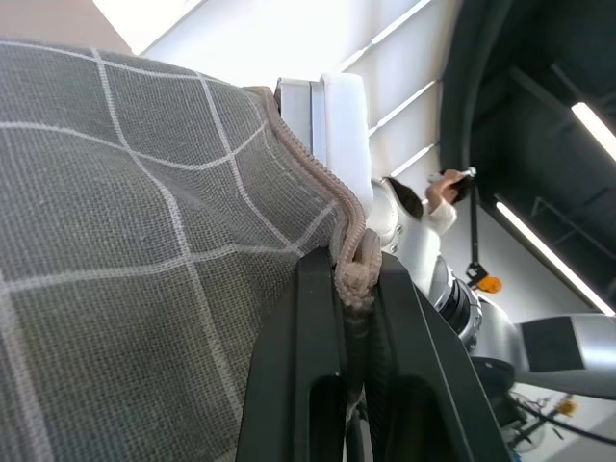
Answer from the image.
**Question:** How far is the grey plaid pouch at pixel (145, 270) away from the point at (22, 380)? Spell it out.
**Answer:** One inch.

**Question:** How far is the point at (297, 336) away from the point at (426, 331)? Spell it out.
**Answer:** One inch.

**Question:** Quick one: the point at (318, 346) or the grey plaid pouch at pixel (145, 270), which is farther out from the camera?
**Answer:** The grey plaid pouch at pixel (145, 270).

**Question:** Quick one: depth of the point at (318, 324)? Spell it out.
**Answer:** Three inches.

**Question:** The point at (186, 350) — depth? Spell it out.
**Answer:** Three inches.

